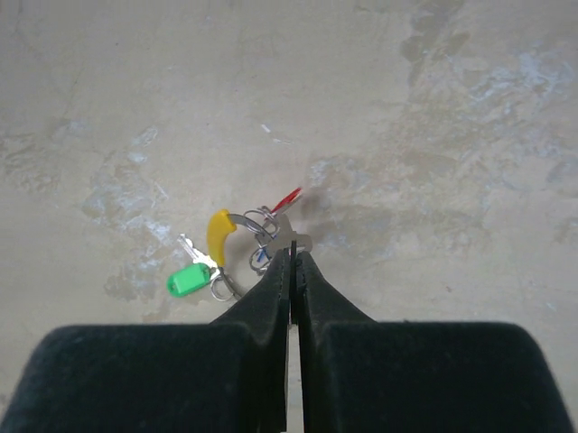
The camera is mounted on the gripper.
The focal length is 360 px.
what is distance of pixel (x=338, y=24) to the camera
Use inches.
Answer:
Depth: 11.0 in.
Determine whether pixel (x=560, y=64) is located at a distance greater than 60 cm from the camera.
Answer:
No
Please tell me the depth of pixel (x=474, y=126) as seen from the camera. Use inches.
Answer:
About 10.3 in.
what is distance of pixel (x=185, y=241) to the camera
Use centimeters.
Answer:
Looks like 32.6 cm.
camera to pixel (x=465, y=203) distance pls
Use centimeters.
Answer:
Maybe 26.7 cm.
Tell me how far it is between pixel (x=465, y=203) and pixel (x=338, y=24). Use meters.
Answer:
0.172 m
